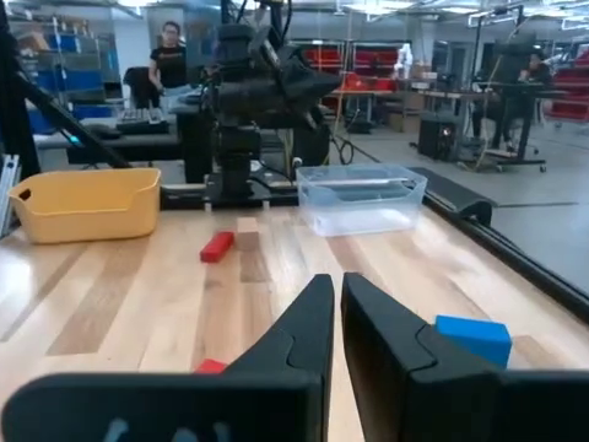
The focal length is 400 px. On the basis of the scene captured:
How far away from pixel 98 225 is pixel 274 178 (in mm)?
401

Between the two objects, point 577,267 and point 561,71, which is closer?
point 577,267

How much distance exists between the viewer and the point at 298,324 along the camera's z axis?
0.074 meters

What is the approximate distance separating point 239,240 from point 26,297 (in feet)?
0.868

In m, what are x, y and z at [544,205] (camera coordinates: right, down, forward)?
(2.249, -0.139, 3.549)

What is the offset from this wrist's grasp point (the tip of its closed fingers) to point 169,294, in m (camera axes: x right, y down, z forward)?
(-0.156, 0.066, 0.357)

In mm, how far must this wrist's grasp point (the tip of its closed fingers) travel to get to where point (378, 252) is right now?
483

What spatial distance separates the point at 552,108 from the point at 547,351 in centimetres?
564.3

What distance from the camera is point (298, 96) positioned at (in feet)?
1.874

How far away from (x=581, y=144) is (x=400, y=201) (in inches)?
229.77

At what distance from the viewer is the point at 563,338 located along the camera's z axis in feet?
1.269

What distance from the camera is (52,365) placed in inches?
13.80

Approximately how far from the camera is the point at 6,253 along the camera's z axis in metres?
0.564

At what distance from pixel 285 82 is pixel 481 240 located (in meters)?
0.374

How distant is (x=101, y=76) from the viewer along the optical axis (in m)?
4.537

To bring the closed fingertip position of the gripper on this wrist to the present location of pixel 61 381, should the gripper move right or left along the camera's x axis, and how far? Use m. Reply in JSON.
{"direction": "left", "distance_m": 0.032}

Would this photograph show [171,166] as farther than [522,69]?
No

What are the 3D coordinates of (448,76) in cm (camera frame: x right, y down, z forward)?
(188.6, -176.3, 485.6)

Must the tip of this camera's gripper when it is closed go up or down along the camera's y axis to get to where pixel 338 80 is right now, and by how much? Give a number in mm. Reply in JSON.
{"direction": "up", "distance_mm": 217}

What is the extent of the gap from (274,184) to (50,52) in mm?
4729

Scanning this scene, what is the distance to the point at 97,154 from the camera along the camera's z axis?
69.8 centimetres

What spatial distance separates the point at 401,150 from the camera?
199.65 inches

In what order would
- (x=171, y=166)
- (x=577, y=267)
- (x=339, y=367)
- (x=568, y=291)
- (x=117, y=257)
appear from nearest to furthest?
(x=339, y=367), (x=568, y=291), (x=117, y=257), (x=171, y=166), (x=577, y=267)

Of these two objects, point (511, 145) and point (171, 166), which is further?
point (511, 145)

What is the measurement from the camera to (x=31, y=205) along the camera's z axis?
63.4 centimetres

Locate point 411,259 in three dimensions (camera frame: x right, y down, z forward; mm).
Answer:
(163, 54, 552)

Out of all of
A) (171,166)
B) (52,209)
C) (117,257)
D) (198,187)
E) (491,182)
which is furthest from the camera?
(491,182)
